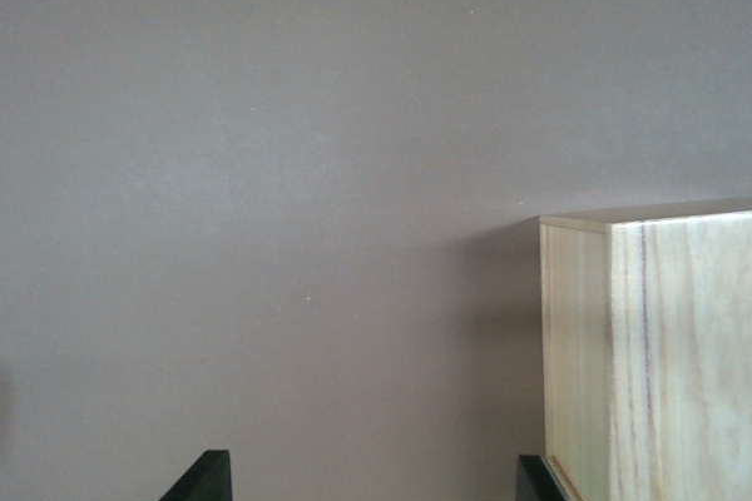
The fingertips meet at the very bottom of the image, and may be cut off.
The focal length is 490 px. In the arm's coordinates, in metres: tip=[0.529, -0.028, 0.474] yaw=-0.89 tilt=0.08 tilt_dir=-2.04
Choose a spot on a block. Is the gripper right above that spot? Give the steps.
Block: at (672, 301)
Going straight down, the gripper lands at: (385, 289)
Error right in the picture: about 0.260 m
Error up in the picture: about 0.012 m, ignoring height (the point only appears below the landing spot because of the viewpoint)
Picture right, in the arm's axes = (cos(yaw), sin(yaw)) = (cos(-0.89), sin(-0.89)) = (0.629, -0.777)
Picture up, in the arm's axes = (-sin(yaw), cos(yaw)) = (0.777, 0.629)
Move = error right * picture right + error up * picture up = 0.260 * (0.629, -0.777) + 0.012 * (0.777, 0.629) = (0.173, -0.194) m
Goal = tip + move = (0.529, -0.028) + (0.173, -0.194) = (0.702, -0.222) m
Length of the move = sqrt(0.173^2 + (-0.194)^2) = 0.260 m
Lined up (within 0.02 m)? 0.260 >= 0.02, so no
